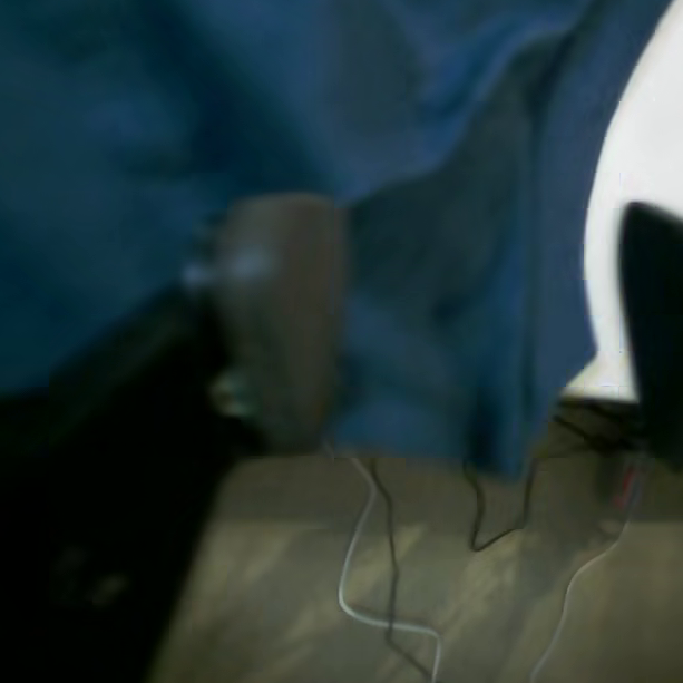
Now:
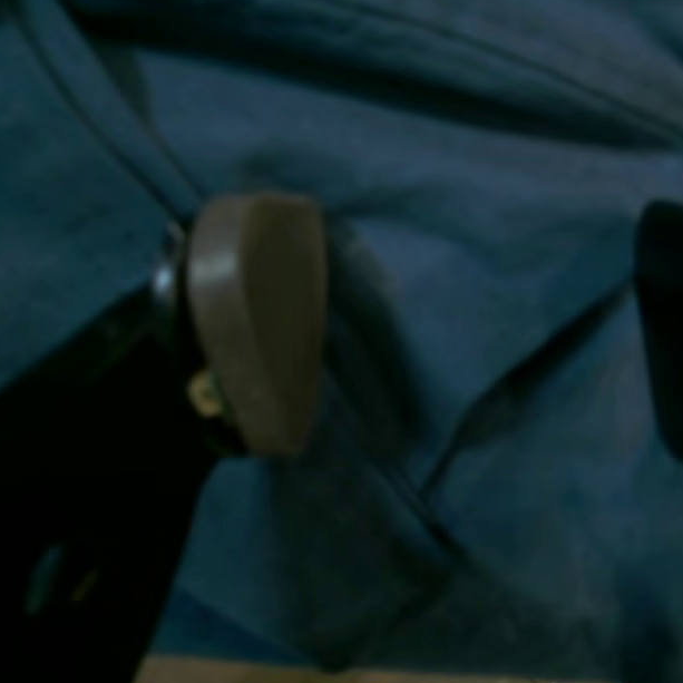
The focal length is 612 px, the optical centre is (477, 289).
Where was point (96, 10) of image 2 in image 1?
out of view
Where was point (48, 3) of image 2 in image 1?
out of view
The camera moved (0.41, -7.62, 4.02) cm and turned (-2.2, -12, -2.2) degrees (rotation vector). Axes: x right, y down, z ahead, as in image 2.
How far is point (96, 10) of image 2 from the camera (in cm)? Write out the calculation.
In image 1: out of view, so can't triangulate
Estimated depth ≈ 9.4 cm
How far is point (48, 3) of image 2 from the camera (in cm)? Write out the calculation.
In image 1: out of view, so can't triangulate
Estimated depth ≈ 9.2 cm
